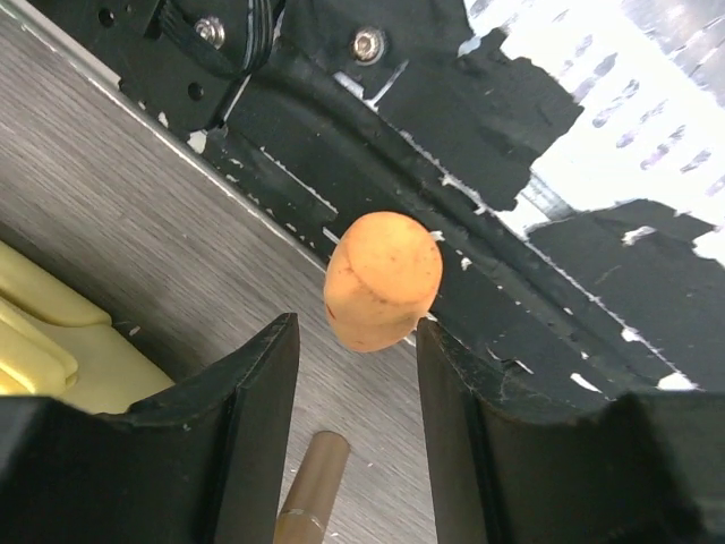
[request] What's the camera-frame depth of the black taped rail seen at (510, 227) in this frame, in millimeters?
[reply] 165 mm
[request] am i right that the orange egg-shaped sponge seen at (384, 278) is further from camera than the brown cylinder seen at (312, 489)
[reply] no
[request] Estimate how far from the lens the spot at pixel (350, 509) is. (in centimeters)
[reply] 24.2 cm
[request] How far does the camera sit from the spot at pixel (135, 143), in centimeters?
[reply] 18.5 cm
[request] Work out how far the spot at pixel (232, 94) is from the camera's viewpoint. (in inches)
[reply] 6.5 in
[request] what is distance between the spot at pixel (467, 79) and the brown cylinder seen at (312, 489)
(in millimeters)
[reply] 178 mm
